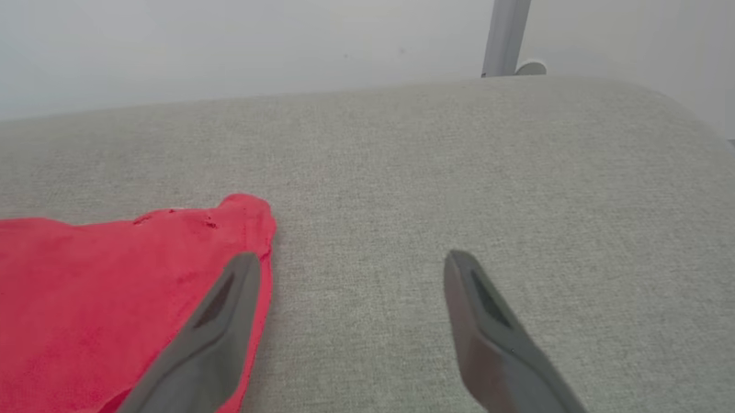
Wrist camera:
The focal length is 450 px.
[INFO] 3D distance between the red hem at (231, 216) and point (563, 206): 182mm
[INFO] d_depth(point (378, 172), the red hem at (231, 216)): 56mm
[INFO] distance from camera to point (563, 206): 262mm
